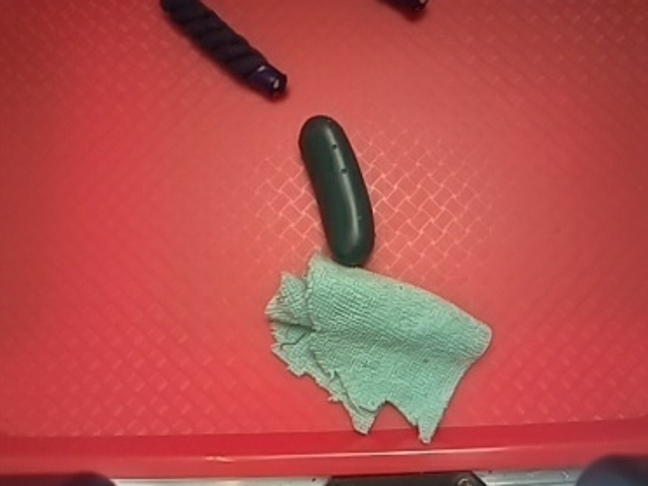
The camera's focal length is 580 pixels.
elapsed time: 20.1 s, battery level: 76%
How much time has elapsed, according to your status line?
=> 20.1 s
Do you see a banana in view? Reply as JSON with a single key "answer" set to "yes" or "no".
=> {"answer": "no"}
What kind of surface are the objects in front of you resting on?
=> They are resting on a red, textured plastic surface that looks like a tray.
distance camera the surface at (93, 265)
A rough figure will do. Tell me briefly.
=> Estimated at 290mm.
How far away from the viewer does the surface at (18, 460) sit? A rough figure will do. Tell me briefly.
=> Approximately 263mm.
Range to the cloth at pixel (380, 342)? A rough figure will do. Tell me briefly.
=> Somewhere near 263mm.
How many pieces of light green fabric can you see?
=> Just one
